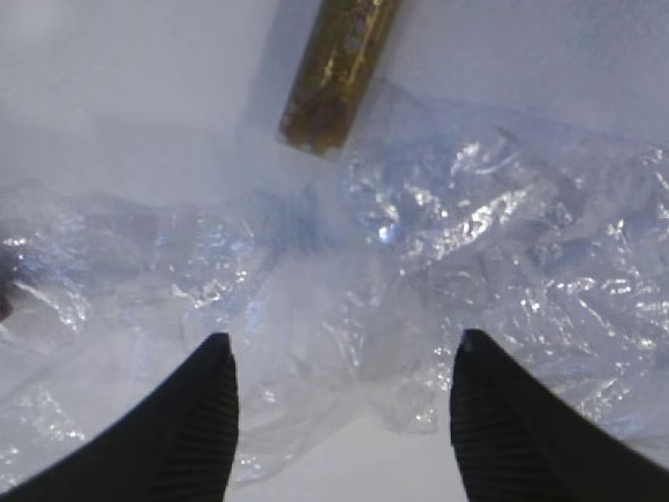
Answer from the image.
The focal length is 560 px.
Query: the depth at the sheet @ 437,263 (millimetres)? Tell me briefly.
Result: Maybe 141 millimeters.
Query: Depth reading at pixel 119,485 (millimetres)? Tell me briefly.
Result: Depth: 69 millimeters.
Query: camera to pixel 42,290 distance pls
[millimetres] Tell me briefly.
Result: Roughly 144 millimeters from the viewpoint.
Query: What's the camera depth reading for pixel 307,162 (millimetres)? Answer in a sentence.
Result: The camera is 128 millimeters from pixel 307,162.
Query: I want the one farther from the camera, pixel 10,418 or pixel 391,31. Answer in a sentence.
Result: The more distant is pixel 10,418.
